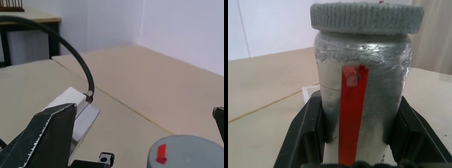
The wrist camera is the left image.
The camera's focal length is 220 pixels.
Looking at the point at 25,150 and the point at 122,110, the camera sits closer to the point at 25,150.
The extra depth of the point at 147,48 over the point at 192,45 is 0.18 meters.
Judging by eye, the point at 49,127 is 0.07 meters from the camera.
The distance between the camera and the point at 87,163 comes out to 0.19 meters.
